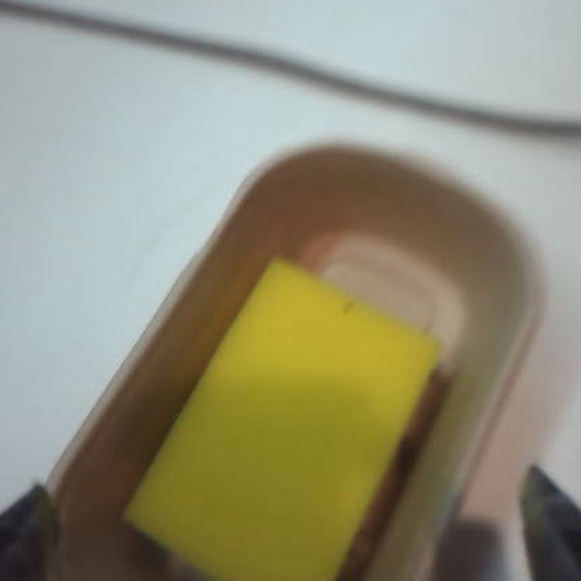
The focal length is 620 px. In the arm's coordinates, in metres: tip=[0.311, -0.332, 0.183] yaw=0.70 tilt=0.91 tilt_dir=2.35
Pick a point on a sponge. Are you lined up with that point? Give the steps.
Sponge: pixel (262, 478)
Where the gripper would land, going straight down: (346, 509)
Offset right in the image ≈ -0.028 m
Offset up in the image ≈ 0.009 m
Image right, in the arm's axes = (cos(yaw), sin(yaw)) = (cos(0.70), sin(0.70)) = (0.765, 0.644)
Image up, in the arm's axes = (-sin(yaw), cos(yaw)) = (-0.644, 0.765)
Move = offset right × image right + offset up × image up = -0.028 × (0.765, 0.644) + 0.009 × (-0.644, 0.765) = (-0.027, -0.011) m
New position = tip + move = (0.311, -0.332) + (-0.027, -0.011) = (0.284, -0.343) m
Distance to move = √((-0.027)² + (-0.011)²) = 0.029 m
Lined up (within 0.02 m)? 0.029 ≥ 0.02, so no
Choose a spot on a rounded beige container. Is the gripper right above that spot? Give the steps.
Rounded beige container: pixel (382, 226)
Where the gripper would land, going straight down: (346, 509)
Offset right in the image ≈ 0.011 m
Offset up in the image ≈ 0.109 m
Image right, in the arm's axes = (cos(yaw), sin(yaw)) = (cos(0.70), sin(0.70)) = (0.765, 0.644)
Image up, in the arm's axes = (-sin(yaw), cos(yaw)) = (-0.644, 0.765)
Move = offset right × image right + offset up × image up = 0.011 × (0.765, 0.644) + 0.109 × (-0.644, 0.765) = (-0.062, 0.090) m
New position = tip + move = (0.311, -0.332) + (-0.062, 0.090) = (0.249, -0.242) m
Distance to move = √((-0.062)² + 0.090²) = 0.109 m
Lined up (within 0.02 m)? 0.109 ≥ 0.02, so no
